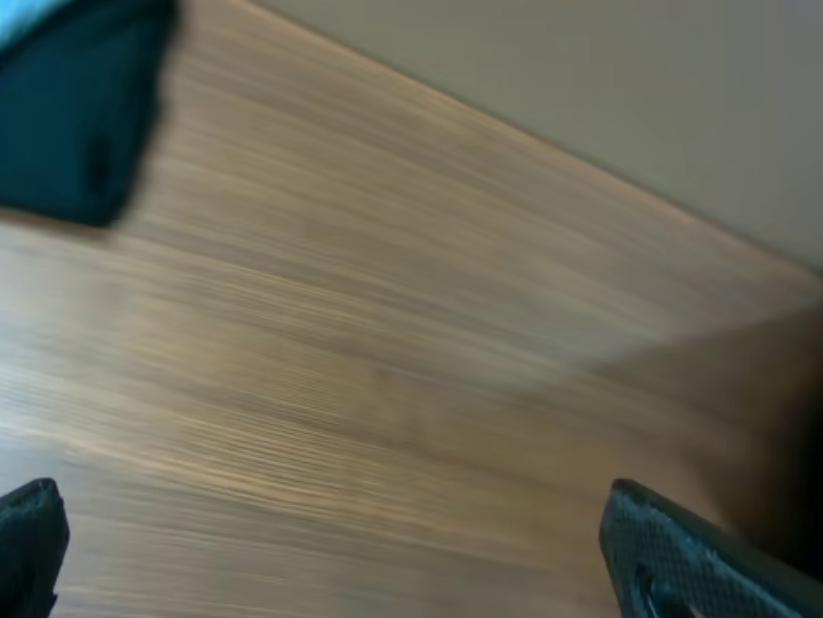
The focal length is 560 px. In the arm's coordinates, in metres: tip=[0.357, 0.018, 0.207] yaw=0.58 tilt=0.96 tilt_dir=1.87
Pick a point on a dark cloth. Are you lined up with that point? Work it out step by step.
Dark cloth: at (26, 143)
Going straight down, the gripper lands at: (174, 553)
Gap right in the image ≈ -0.109 m
Gap up in the image ≈ 0.199 m
Image right, in the arm's axes = (cos(yaw), sin(yaw)) = (cos(0.58), sin(0.58)) = (0.836, 0.548)
Image up, in the arm's axes = (-sin(yaw), cos(yaw)) = (-0.548, 0.836)
Move = gap right · image right + gap up · image up = -0.109 · (0.836, 0.548) + 0.199 · (-0.548, 0.836) = (-0.200, 0.107) m
New position = tip + move = (0.357, 0.018) + (-0.200, 0.107) = (0.157, 0.125) m
Distance to move = √((-0.200)² + 0.107²) = 0.227 m
Lined up (within 0.02 m)? 0.227 ≥ 0.02, so no
